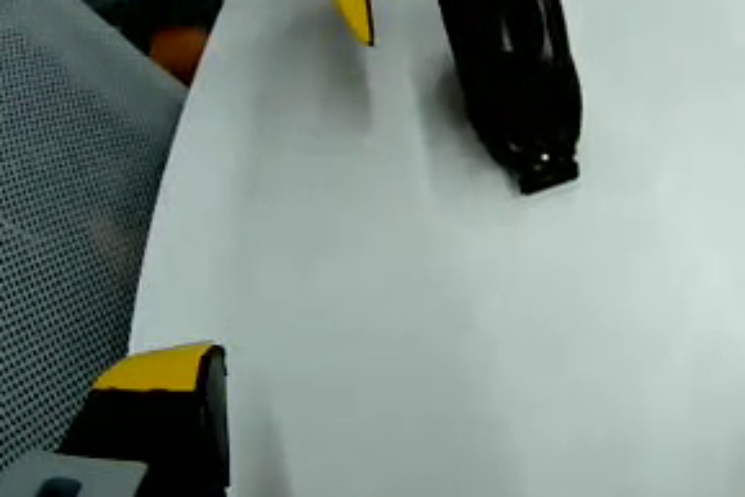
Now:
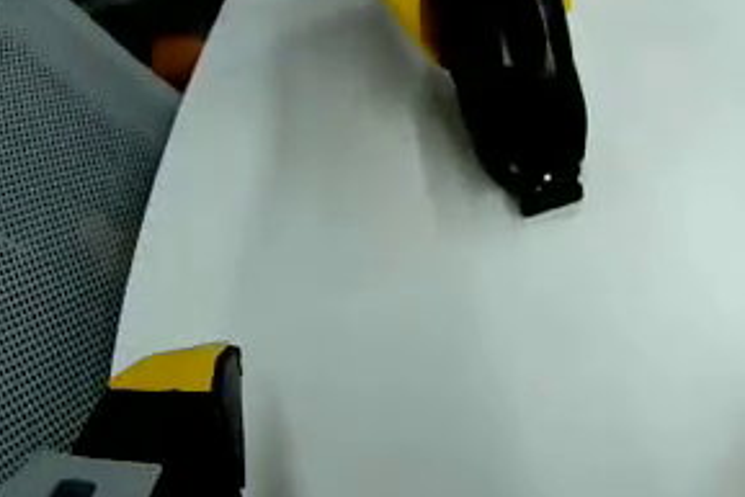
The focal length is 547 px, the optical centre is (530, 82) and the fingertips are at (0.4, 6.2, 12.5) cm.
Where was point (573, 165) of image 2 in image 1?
[569, 145]
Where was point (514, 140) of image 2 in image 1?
[513, 119]
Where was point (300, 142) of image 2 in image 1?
[303, 132]
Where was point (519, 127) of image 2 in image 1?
[517, 106]
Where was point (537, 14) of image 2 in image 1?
[535, 2]
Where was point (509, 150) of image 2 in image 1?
[507, 129]
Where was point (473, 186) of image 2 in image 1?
[471, 166]
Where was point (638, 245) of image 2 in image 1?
[633, 225]
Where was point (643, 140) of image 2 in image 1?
[637, 126]
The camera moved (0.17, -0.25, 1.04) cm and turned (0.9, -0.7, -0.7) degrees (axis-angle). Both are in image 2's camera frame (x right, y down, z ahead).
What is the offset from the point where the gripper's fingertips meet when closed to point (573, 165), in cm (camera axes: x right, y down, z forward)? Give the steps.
Match in image 1: (569, 145)
Lens distortion: too large to triangulate
Estimated depth ≈ 19.5 cm
Right of the camera = (x - centre x) * depth / focal length = (573 - 530) * 19.5 / 547 = 1.5 cm
Down from the camera = (y - centre y) * depth / focal length = (165 - 82) * 19.5 / 547 = 3.0 cm
From the fingertips = (right, down, depth) - fingertips = (1.5, 3.0, 19.5) - (0.4, 6.2, 12.5) = (1.1, -3.2, 7.0) cm
Between the fingers? no
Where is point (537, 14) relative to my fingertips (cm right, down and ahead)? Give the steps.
Match in image 1: (535, 2)
Lens distortion: small
With the camera's turn undone = (535, 2) rotated by (-0.9, 0.7, 0.7) degrees = (543, 11)
Disparity in x = 543 - 537 = 6 px, too small to triangulate
Estimated depth ≈ 18.7 cm
Right of the camera = (x - centre x) * depth / focal length = (537 - 530) * 18.7 / 547 = 0.2 cm
Down from the camera = (y - centre y) * depth / focal length = (14 - 82) * 18.7 / 547 = -2.3 cm
From the fingertips = (right, down, depth) - fingertips = (0.2, -2.3, 18.7) - (0.4, 6.2, 12.5) = (-0.2, -8.5, 6.2) cm
Between the fingers? no
